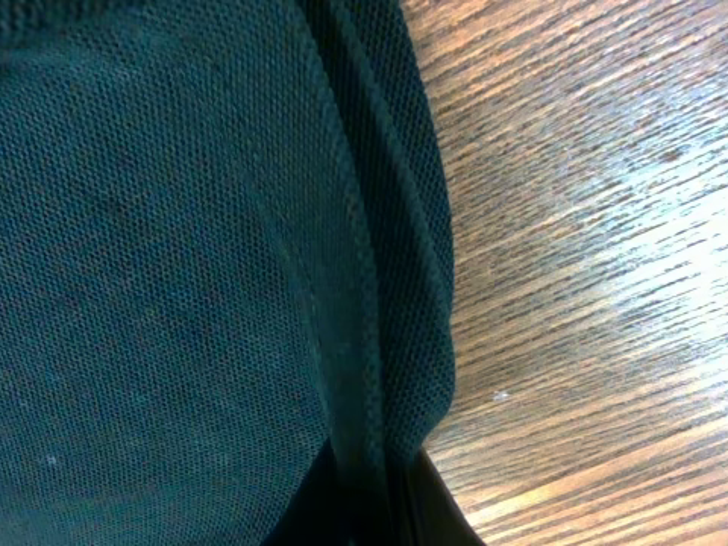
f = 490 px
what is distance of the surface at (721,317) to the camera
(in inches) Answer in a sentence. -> The surface at (721,317) appears at a camera distance of 3.3 inches.
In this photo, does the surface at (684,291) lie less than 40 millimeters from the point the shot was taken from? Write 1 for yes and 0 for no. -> 0
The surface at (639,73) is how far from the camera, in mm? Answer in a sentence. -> The z-distance from the camera to the surface at (639,73) is 68 millimeters.
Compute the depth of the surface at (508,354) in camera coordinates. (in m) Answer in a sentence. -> The surface at (508,354) appears at a camera distance of 0.088 meters.
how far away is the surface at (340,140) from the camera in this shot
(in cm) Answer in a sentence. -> From the lens, the surface at (340,140) is about 7.3 centimeters away.
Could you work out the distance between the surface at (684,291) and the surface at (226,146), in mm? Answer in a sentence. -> A straight line from the surface at (684,291) to the surface at (226,146) would be 79 millimeters long.
